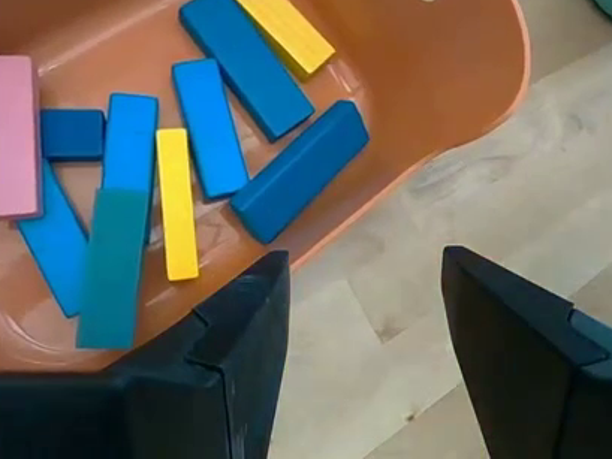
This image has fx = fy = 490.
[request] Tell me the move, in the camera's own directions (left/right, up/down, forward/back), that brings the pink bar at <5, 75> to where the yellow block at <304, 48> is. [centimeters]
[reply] Right by 13.5 cm / up by 3.1 cm / forward by 6.3 cm
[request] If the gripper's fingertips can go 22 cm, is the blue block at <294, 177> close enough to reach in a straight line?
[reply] Yes
